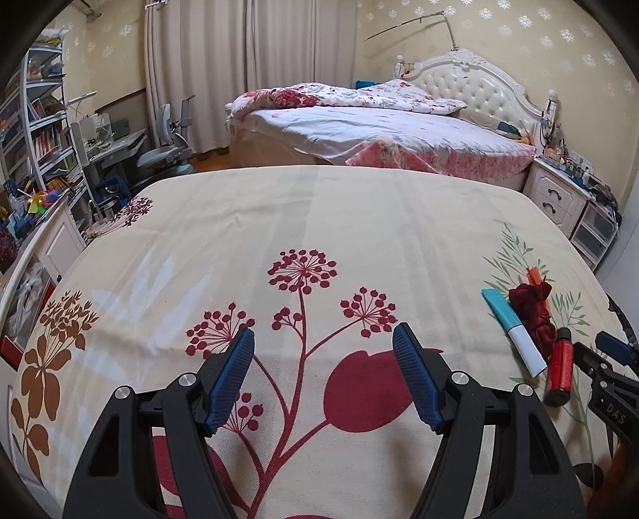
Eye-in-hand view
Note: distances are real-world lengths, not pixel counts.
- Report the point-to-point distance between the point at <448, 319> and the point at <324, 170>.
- Approx. 29.7 cm
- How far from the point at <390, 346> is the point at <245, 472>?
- Approx. 12.2 cm
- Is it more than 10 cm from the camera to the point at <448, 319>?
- Yes
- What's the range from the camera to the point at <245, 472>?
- Approx. 9.3 cm
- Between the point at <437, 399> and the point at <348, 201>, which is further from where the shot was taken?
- The point at <348, 201>
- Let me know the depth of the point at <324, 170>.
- Approx. 37.1 cm
